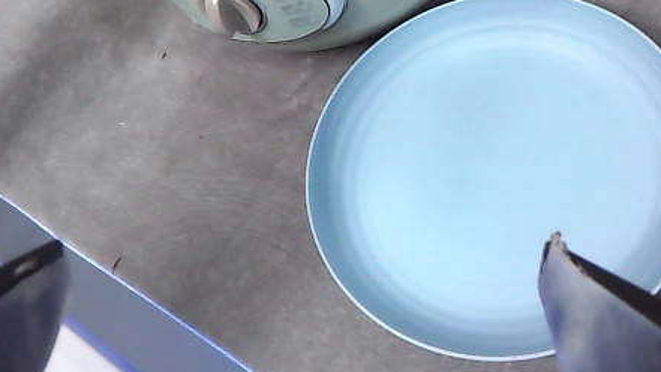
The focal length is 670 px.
Would pulling the knob to the left bring it closer to the centre of the photo? Answer: no
The knob would fall on which page of a book spread, left or right, if the image is printed as-is? Answer: left
In the picture, is moving to the plate located at (x=510, y=119) from the centre a move towards or away from the right edge? Answer: towards
